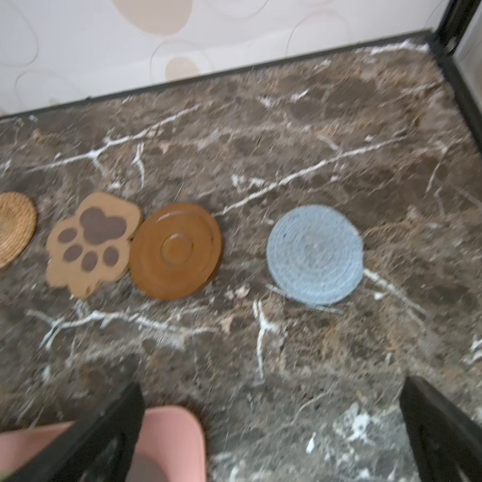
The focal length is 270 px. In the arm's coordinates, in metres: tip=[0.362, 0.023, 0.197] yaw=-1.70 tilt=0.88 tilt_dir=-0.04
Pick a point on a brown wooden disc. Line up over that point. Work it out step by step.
Brown wooden disc: pixel (178, 239)
Going straight down, the gripper lands at: (291, 374)
Error right in the picture ≈ -0.129 m
Error up in the picture ≈ 0.136 m
Picture right, in the arm's axes = (cos(yaw), sin(yaw)) = (cos(-1.70), sin(-1.70)) = (-0.129, -0.992)
Picture up, in the arm's axes = (-sin(yaw), cos(yaw)) = (0.992, -0.129)
Move = error right * picture right + error up * picture up = -0.129 * (-0.129, -0.992) + 0.136 * (0.992, -0.129) = (0.152, 0.110) m
New position = tip + move = (0.362, 0.023) + (0.152, 0.110) = (0.514, 0.133) m
Distance to move = sqrt(0.152^2 + 0.110^2) = 0.188 m
Lined up before the move (within 0.02 m)? 0.188 >= 0.02, so no
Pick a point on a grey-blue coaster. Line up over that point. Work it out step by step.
Grey-blue coaster: pixel (314, 242)
Going straight down, the gripper lands at: (291, 374)
Error right in the picture ≈ 0.030 m
Error up in the picture ≈ 0.125 m
Picture right, in the arm's axes = (cos(yaw), sin(yaw)) = (cos(-1.70), sin(-1.70)) = (-0.129, -0.992)
Picture up, in the arm's axes = (-sin(yaw), cos(yaw)) = (0.992, -0.129)
Move = error right * picture right + error up * picture up = 0.030 * (-0.129, -0.992) + 0.125 * (0.992, -0.129) = (0.120, -0.046) m
New position = tip + move = (0.362, 0.023) + (0.120, -0.046) = (0.482, -0.023) m
Distance to move = sqrt(0.120^2 + (-0.046)^2) = 0.129 m
Lined up before the move (within 0.02 m)? 0.129 >= 0.02, so no
